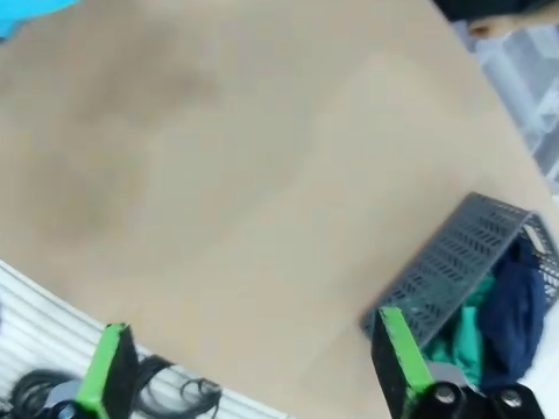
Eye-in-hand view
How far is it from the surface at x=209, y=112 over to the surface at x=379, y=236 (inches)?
It's about 11.4 inches.
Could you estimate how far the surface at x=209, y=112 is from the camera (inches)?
18.0 inches.
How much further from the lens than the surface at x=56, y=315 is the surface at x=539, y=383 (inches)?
Approximately 31.0 inches.
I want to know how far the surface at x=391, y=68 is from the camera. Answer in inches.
Close to 19.8 inches.
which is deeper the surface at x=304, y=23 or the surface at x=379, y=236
The surface at x=379, y=236 is further away.
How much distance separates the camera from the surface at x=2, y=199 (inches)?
16.2 inches from the camera.
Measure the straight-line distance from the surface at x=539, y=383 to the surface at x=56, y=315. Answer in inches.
68.0 inches or so.
